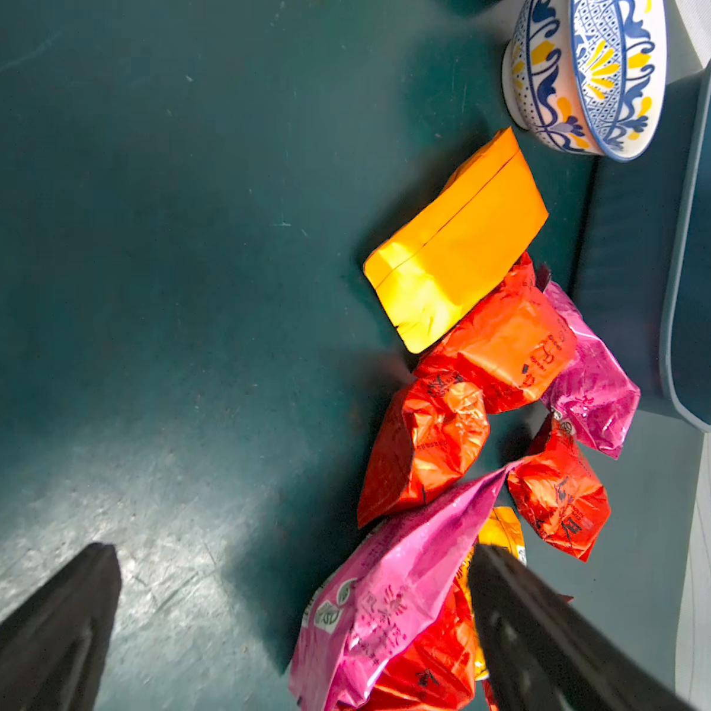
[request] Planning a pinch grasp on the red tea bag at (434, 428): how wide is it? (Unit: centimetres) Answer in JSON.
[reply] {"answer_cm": 4}
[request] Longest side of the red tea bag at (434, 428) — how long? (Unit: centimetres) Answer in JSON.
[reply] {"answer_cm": 7}
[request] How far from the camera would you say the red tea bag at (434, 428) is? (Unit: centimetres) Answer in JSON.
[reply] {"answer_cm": 18}
